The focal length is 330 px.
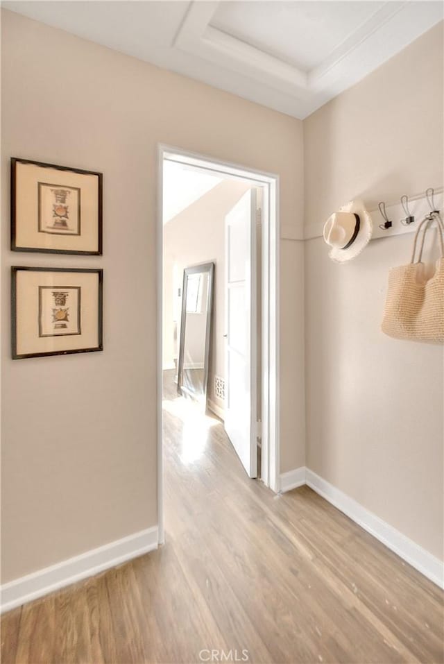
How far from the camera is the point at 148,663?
46.1 inches

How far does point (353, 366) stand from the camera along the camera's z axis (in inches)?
76.4

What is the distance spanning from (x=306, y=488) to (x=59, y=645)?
1575 millimetres

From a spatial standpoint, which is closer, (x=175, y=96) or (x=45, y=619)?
(x=45, y=619)

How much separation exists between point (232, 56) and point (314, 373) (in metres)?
1.85

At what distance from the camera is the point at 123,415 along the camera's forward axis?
1.65 m

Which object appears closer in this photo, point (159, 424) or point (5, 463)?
point (5, 463)

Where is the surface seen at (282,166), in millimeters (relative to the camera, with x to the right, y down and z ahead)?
(389, -1075, 2141)

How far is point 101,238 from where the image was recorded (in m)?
1.55

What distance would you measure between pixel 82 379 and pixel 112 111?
50.4 inches

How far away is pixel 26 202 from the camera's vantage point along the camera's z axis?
1.38 metres

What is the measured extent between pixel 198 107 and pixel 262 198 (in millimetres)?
665

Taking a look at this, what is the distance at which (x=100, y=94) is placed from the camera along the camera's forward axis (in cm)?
154

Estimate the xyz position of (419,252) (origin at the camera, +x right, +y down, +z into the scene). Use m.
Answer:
(0.92, -0.37, 1.54)

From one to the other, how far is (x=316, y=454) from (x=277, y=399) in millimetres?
468

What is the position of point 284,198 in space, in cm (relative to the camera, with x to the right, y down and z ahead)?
(41, -88, 218)

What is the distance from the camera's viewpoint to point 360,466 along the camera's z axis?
1906 millimetres

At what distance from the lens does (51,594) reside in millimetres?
1463

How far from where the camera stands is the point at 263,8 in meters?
1.47

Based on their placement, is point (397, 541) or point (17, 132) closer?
point (17, 132)

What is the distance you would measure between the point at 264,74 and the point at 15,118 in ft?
4.14
